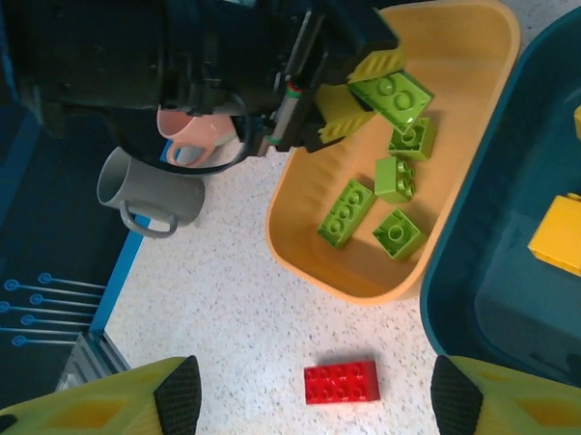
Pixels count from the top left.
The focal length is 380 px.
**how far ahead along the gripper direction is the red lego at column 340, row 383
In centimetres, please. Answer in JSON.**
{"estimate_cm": 16.0}

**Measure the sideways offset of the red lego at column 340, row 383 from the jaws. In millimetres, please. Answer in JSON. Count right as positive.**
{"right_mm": 23}

